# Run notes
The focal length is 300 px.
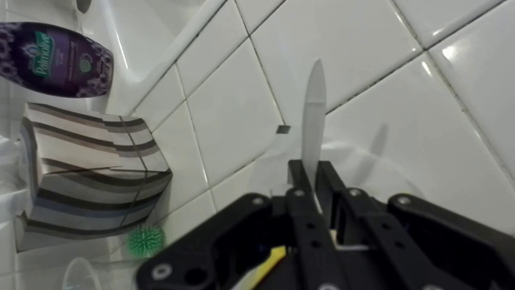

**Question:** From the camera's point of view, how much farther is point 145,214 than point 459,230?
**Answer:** About 277mm

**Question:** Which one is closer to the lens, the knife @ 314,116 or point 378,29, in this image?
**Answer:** The knife @ 314,116

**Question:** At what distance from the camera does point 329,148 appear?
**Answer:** About 226mm

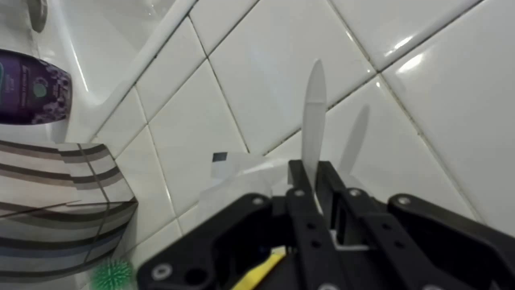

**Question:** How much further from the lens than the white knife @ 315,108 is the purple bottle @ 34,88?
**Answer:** About 264mm

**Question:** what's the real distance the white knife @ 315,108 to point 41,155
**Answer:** About 307mm

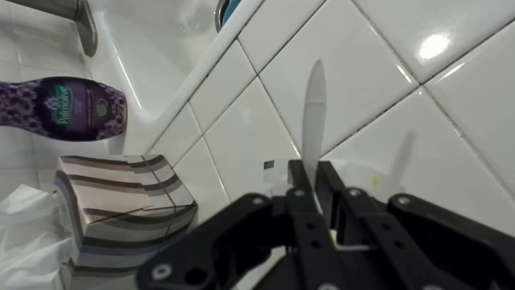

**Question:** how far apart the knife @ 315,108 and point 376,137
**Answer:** About 94mm

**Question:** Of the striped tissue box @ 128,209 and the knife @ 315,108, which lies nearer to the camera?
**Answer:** The knife

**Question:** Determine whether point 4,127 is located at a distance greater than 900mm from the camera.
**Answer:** Nope

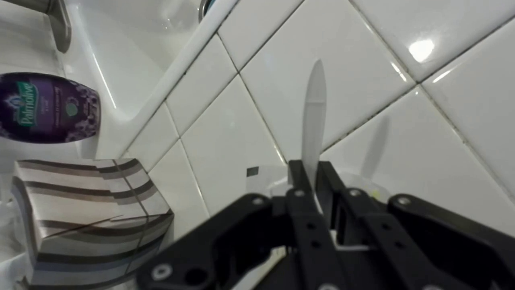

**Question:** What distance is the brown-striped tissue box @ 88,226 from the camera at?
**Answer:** About 281mm

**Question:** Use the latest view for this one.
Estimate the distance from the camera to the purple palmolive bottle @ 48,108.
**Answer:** About 427mm

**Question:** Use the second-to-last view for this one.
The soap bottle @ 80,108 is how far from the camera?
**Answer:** About 465mm

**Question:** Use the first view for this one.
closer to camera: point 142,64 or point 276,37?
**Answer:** Point 276,37

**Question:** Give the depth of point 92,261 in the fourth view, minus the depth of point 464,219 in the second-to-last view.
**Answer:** 196mm

